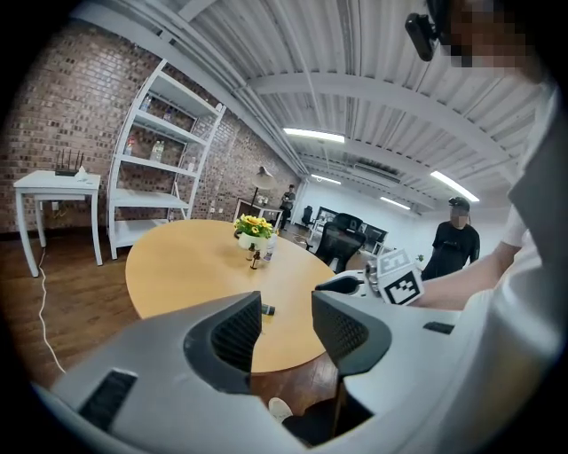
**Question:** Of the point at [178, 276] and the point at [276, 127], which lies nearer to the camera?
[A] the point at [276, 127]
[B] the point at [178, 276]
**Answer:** [B]

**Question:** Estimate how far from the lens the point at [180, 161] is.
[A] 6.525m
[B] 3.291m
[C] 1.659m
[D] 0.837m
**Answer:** [C]

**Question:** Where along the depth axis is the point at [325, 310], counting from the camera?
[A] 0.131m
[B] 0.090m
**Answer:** [B]

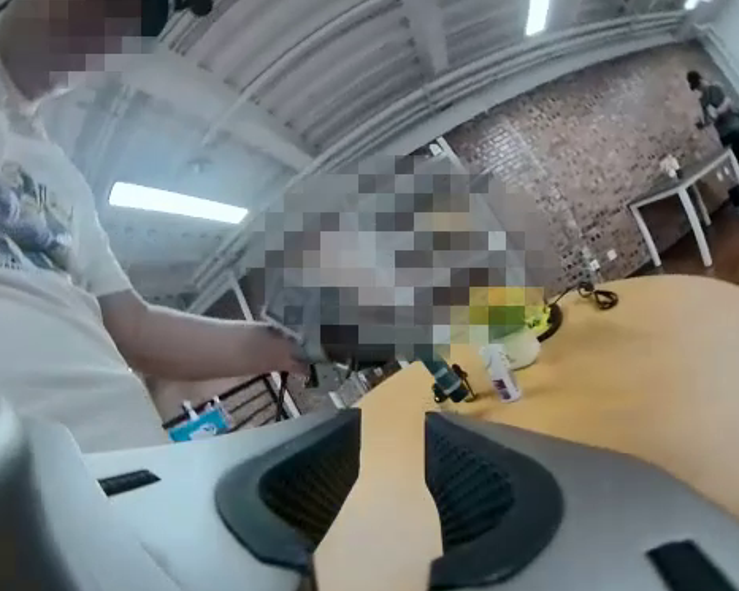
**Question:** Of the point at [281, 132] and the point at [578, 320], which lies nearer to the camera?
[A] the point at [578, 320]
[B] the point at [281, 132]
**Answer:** [A]

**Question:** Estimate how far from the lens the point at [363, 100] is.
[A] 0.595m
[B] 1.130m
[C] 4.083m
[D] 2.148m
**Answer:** [D]

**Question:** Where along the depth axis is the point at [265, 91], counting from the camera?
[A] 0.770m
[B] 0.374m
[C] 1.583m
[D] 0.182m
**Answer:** [C]

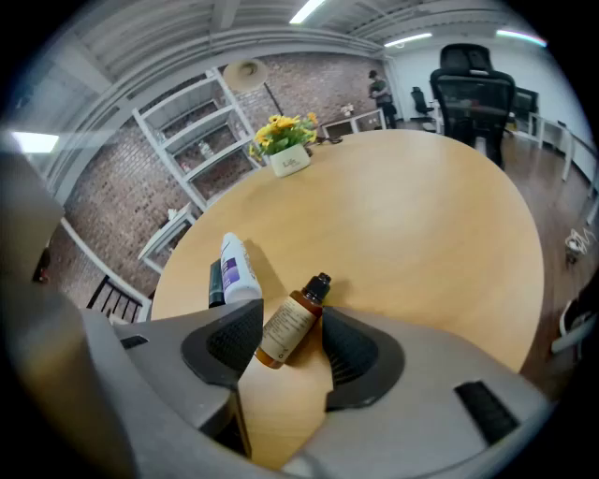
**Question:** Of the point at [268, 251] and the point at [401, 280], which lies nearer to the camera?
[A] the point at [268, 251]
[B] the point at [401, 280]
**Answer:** [B]

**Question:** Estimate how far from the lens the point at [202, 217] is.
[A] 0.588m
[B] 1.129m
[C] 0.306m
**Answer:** [A]

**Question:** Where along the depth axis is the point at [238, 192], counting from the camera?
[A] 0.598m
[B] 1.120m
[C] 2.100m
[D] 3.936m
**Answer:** [A]

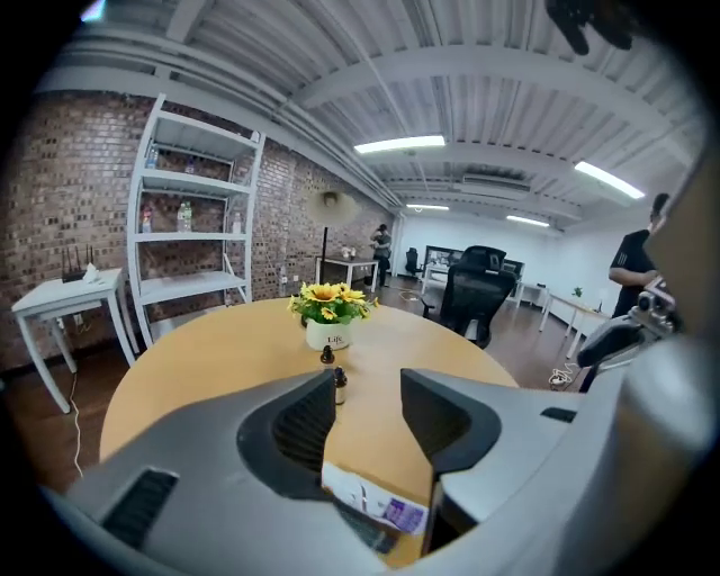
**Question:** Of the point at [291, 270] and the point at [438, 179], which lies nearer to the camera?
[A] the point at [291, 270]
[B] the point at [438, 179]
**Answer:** [A]

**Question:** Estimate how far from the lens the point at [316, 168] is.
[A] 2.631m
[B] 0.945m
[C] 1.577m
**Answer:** [A]

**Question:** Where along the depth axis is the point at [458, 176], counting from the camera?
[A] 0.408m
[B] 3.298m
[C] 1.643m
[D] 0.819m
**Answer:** [B]

